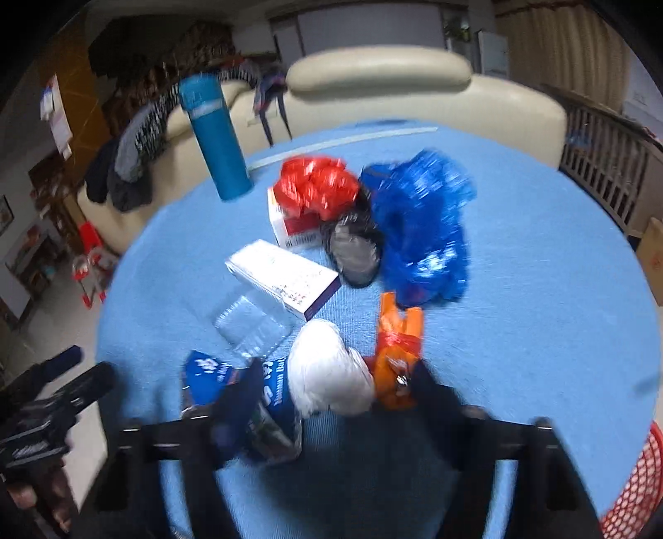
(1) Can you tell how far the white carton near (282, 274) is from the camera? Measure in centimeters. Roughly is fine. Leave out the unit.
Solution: 21
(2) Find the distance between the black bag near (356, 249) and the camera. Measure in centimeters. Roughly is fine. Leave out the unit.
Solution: 18
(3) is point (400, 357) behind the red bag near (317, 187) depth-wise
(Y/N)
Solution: N.
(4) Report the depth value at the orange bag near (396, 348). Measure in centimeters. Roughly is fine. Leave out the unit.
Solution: 14
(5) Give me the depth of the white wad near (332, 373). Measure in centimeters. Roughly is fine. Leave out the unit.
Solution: 12
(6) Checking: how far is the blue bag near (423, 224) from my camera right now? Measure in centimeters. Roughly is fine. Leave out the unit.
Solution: 14
